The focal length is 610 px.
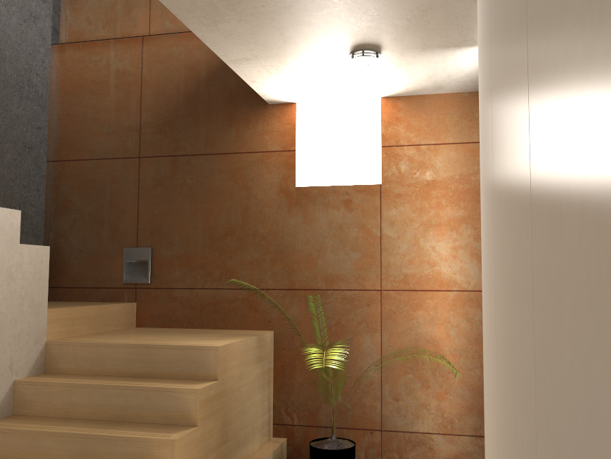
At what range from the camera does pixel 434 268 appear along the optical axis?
3.97 metres

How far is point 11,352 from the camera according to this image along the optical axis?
3.22 metres

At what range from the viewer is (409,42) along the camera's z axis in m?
3.18

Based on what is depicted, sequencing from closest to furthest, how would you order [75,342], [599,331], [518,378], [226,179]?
[599,331]
[518,378]
[75,342]
[226,179]

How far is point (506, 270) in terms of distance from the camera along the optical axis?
123cm

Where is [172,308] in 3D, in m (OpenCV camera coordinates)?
(-0.96, 0.57, 4.40)

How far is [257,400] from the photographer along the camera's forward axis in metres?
3.84

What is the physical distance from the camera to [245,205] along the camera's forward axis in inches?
170

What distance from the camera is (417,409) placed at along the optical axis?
12.9ft

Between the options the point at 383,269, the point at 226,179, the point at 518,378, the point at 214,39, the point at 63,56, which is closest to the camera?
the point at 518,378

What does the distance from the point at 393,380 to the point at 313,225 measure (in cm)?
117

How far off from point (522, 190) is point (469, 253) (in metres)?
3.10

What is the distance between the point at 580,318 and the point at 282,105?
13.0ft

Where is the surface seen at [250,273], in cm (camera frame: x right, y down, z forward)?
(-39, 31, 428)

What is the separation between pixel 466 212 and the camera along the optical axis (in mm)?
3955

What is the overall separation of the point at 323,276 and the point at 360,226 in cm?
43

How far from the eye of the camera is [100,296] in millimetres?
4544

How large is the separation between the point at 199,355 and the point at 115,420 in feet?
1.70

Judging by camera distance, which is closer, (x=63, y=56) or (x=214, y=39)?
(x=214, y=39)

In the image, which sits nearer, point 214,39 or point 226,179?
point 214,39

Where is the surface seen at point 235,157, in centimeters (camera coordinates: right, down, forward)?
(-51, -51, 437)

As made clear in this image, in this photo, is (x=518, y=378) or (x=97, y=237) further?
(x=97, y=237)

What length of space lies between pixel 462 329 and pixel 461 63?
1657 millimetres
